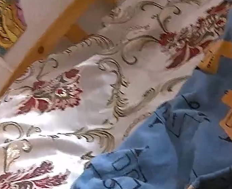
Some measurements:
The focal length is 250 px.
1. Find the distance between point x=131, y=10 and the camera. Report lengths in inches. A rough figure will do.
21 inches
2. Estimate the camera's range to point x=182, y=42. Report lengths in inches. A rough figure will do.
17 inches
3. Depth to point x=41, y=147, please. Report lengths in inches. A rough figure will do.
15 inches
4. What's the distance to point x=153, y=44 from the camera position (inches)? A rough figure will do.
18 inches
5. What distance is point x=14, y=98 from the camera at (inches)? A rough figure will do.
22 inches
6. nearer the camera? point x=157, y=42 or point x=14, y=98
point x=157, y=42
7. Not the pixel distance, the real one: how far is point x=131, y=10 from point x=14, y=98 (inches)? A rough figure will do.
13 inches
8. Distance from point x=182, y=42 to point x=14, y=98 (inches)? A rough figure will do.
15 inches
